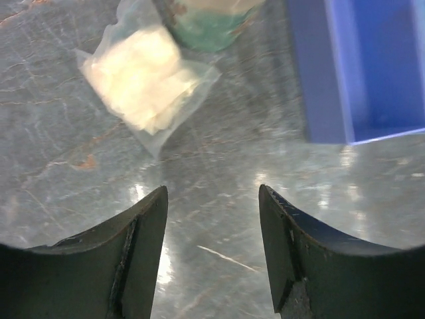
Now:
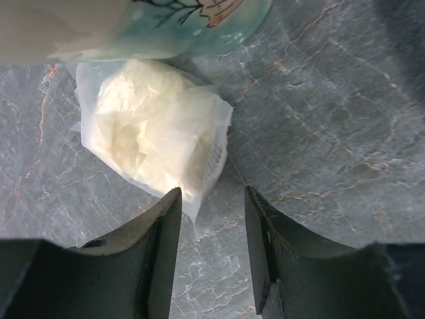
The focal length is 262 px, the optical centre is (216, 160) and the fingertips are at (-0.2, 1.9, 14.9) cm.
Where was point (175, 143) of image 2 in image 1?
[168, 87]
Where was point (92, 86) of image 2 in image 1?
[129, 29]
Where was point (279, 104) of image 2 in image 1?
[225, 89]
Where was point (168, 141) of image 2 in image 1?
[163, 85]
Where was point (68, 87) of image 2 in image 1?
[56, 20]
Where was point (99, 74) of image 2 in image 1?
[141, 24]
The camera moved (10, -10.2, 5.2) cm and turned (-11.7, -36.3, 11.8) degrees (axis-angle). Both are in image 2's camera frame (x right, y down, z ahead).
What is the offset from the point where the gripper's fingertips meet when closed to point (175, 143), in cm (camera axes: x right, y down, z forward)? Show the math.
Same point in image 1: (168, 87)
Lens distortion: small
Corrected for the turn = (168, 87) rotated by (11.7, 36.3, -11.8) degrees = (322, 10)
Shift in x = 322 − 175 = 147 px
Pixels from centre = 322 − 216 = 106 px
Depth = (focal length × move right − pixels from centre × move ahead) / shift = (262 × 10 − 106 × 5.2) / 147 = (2620 − 551.2) / 147 = 2068.8 / 147 = 14.1 cm
Right of the camera = (x − centre x) × depth / focal length = (175 − 216) × 14.1 / 262 = -2.2 cm
Down from the camera = (y − centre y) × depth / focal length = (143 − 160) × 14.1 / 262 = -0.9 cm
Offset = (right, down, depth) − fingertips = (-2.2, -0.9, 14.1) − (-0.2, 1.9, 14.9) = (-2.0, -2.8, -0.8) cm
Is that point where the fingertips would close? no
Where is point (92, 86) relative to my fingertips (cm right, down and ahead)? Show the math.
Same point in image 1: (129, 29)
Lens distortion: small
Corrected for the turn = (129, 29) rotated by (11.7, 36.3, -11.8) degrees = (266, -35)
Shift in x = 266 − 92 = 174 px
Pixels from centre = 266 − 216 = 50 px
Depth = (focal length × move right − pixels from centre × move ahead) / shift = (262 × 10 − 50 × 5.2) / 174 = (2620 − 260) / 174 = 2360 / 174 = 13.6 cm
Right of the camera = (x − centre x) × depth / focal length = (92 − 216) × 13.6 / 262 = -6.4 cm
Down from the camera = (y − centre y) × depth / focal length = (86 − 160) × 13.6 / 262 = -3.8 cm
Offset = (right, down, depth) − fingertips = (-6.4, -3.8, 13.6) − (-0.2, 1.9, 14.9) = (-6.2, -5.7, -1.3) cm
Is that point where the fingertips would close? no
